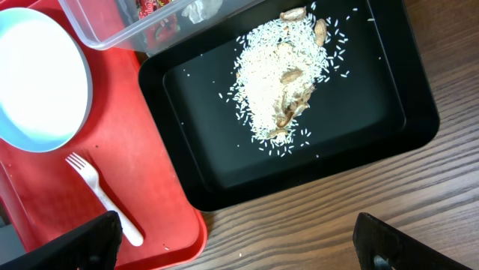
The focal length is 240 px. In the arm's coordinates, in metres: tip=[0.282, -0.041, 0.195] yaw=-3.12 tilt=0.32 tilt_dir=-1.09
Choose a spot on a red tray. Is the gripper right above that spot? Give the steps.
Red tray: pixel (50, 202)
Where the gripper would land: (262, 139)
Gap right in the image ≈ -0.320 m
Gap up in the image ≈ -0.106 m
Image right, in the arm's axes = (cos(yaw), sin(yaw)) = (cos(-3.12), sin(-3.12)) = (-1.000, -0.022)
Image up, in the arm's axes = (-sin(yaw), cos(yaw)) = (0.022, -1.000)
Move = gap right × image right + gap up × image up = -0.320 × (-1.000, -0.022) + (-0.106) × (0.022, -1.000) = (0.318, 0.113) m
Goal = tip + move = (0.282, -0.041) + (0.318, 0.113) = (0.600, 0.072) m
Distance to move = √(0.318² + 0.113²) = 0.337 m
Lined up (within 0.02 m)? 0.337 ≥ 0.02, so no
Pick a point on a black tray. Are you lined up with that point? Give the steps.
Black tray: pixel (371, 117)
Where the gripper would land: (262, 139)
Gap right in the image ≈ 0.121 m
Gap up in the image ≈ 0.028 m
Image right, in the arm's axes = (cos(yaw), sin(yaw)) = (cos(-3.12), sin(-3.12)) = (-1.000, -0.022)
Image up, in the arm's axes = (-sin(yaw), cos(yaw)) = (0.022, -1.000)
Move = gap right × image right + gap up × image up = 0.121 × (-1.000, -0.022) + 0.028 × (0.022, -1.000) = (-0.120, -0.031) m
Goal = tip + move = (0.282, -0.041) + (-0.120, -0.031) = (0.162, -0.072) m
Distance to move = √((-0.120)² + (-0.031)²) = 0.124 m
Lined up (within 0.02 m)? 0.124 ≥ 0.02, so no
